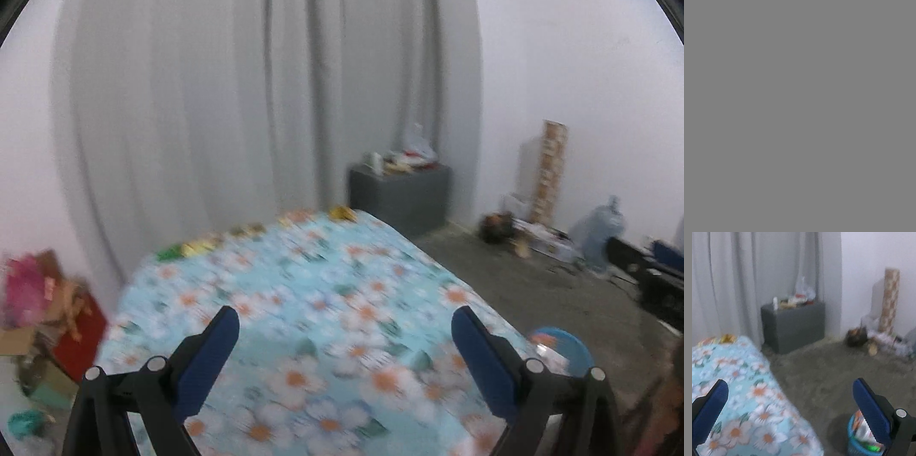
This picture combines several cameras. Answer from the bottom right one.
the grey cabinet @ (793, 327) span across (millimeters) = 365
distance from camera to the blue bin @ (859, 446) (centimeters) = 41.9
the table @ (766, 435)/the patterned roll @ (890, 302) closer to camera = table
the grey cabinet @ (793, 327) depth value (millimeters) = 1264
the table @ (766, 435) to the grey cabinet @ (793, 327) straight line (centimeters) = 106.2
